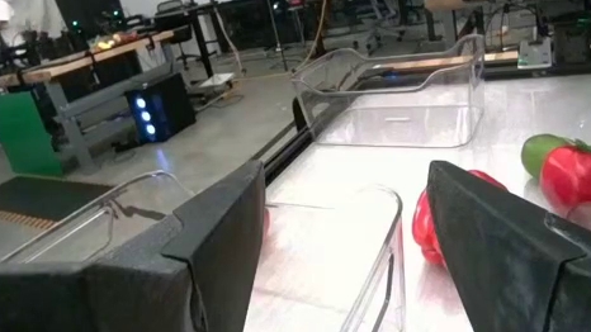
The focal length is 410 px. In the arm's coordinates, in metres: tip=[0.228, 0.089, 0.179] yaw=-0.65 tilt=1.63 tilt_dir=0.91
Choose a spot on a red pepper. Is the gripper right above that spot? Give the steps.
Red pepper: at (590, 174)
Going straight down, the gripper lands: below the image
Offset right in the image ≈ 0.185 m
Offset up in the image ≈ 0.192 m
Image right, in the arm's axes = (cos(yaw), sin(yaw)) = (cos(-0.65), sin(-0.65)) = (0.796, -0.605)
Image up, in the arm's axes = (-sin(yaw), cos(yaw)) = (0.605, 0.796)
Move = offset right * image right + offset up * image up = 0.185 * (0.796, -0.605) + 0.192 * (0.605, 0.796) = (0.263, 0.041) m
Goal = tip + move = (0.228, 0.089) + (0.263, 0.041) = (0.491, 0.130) m
Length of the move = sqrt(0.263^2 + 0.041^2) = 0.266 m
Lined up (within 0.02 m)? 0.266 >= 0.02, so no
